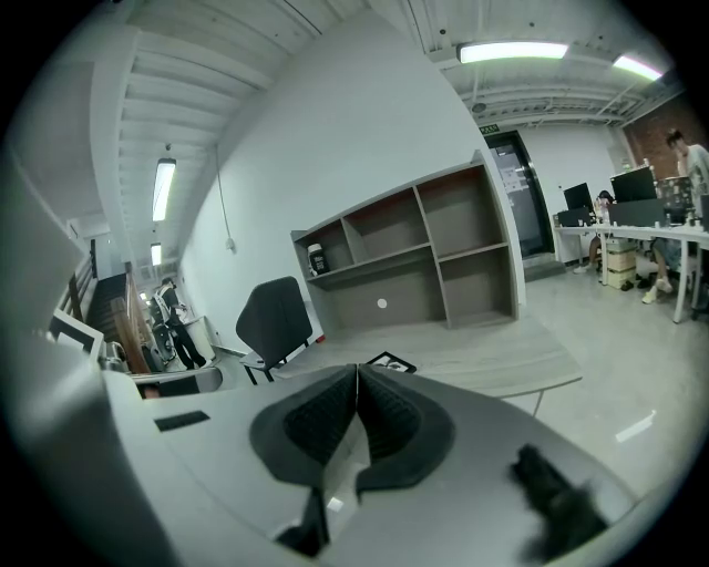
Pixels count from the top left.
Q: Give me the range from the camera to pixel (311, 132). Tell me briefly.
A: Pixel (311, 132) lies at roughly 73.8 centimeters from the camera.
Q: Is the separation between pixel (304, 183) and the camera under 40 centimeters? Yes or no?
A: no
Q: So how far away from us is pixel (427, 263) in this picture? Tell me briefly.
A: Pixel (427, 263) sits 67.3 centimeters from the camera.
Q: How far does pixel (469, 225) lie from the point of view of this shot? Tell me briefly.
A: The distance from the camera to pixel (469, 225) is 56.1 centimeters.
